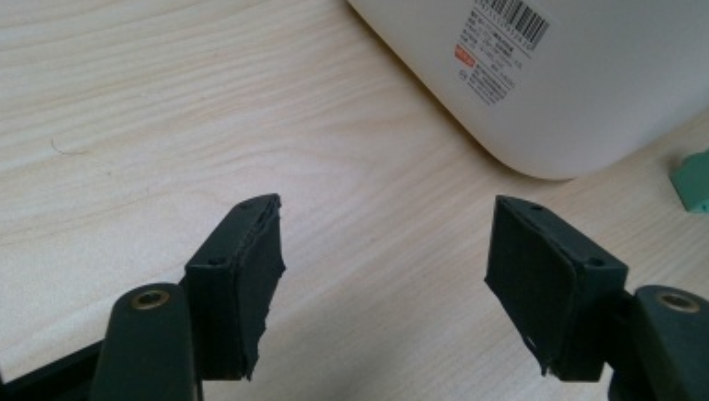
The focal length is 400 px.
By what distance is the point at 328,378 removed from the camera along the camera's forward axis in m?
0.117

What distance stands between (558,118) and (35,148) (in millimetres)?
181

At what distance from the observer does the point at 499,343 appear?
5.06 inches

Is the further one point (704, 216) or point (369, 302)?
point (704, 216)

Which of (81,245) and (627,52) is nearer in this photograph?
(627,52)

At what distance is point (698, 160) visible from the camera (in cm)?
16.5

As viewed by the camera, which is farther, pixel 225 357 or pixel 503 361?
pixel 503 361

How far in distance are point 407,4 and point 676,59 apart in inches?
3.58

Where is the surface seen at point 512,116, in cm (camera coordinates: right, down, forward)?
(5.5, -2.9, 13.8)

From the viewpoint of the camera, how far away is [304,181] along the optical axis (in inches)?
5.94

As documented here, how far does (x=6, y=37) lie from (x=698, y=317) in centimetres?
24.3

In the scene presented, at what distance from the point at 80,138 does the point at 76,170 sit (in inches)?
0.56

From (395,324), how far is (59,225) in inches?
4.49

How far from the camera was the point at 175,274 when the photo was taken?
127 mm

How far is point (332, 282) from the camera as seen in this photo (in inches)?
5.19

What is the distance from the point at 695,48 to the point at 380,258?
105 millimetres

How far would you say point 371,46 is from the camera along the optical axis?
0.196 m

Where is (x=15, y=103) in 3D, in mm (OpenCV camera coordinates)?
(-129, -37, 152)

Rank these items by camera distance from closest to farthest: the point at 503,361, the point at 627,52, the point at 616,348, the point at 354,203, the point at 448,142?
the point at 616,348 < the point at 627,52 < the point at 503,361 < the point at 354,203 < the point at 448,142

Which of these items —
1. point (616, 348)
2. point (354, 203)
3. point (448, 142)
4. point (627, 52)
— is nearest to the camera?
point (616, 348)

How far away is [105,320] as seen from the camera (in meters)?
0.117

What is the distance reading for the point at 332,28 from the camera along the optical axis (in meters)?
0.199

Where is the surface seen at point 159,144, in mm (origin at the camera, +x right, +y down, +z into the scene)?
(-74, -21, 151)
